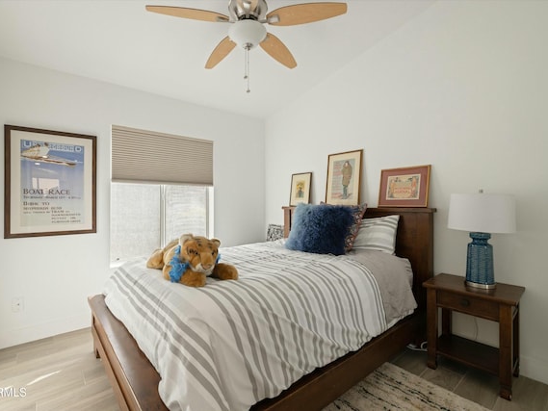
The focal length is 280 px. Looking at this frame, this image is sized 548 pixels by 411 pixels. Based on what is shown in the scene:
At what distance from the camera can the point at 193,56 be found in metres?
2.51

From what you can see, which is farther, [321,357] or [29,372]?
[29,372]

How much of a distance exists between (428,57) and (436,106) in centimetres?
45

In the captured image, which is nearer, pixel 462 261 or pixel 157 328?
pixel 157 328

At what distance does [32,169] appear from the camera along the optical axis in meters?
2.34

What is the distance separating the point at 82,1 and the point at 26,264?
7.02 feet

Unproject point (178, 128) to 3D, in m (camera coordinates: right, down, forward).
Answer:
(-1.12, -0.90, 3.20)

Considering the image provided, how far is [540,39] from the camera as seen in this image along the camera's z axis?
189cm

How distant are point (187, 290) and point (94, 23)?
6.95 ft

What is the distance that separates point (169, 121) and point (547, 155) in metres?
3.31

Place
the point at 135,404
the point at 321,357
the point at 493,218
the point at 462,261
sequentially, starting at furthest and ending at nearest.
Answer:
the point at 462,261
the point at 493,218
the point at 321,357
the point at 135,404

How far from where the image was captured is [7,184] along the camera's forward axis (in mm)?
2227

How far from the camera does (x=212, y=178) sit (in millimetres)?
3516

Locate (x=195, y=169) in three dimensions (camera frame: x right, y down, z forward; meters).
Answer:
(-0.98, -0.44, 3.36)

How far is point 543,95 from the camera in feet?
6.15

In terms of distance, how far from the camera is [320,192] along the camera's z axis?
10.8 ft

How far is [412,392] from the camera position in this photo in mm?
1740

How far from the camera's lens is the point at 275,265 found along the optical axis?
186 cm

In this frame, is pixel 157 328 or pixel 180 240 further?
pixel 180 240

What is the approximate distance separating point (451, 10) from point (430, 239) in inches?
73.4

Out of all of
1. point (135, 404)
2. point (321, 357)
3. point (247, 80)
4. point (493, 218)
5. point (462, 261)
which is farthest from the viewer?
point (247, 80)

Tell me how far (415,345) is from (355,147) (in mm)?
1885

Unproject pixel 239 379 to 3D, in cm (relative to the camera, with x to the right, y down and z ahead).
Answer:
(-14, 70, 110)
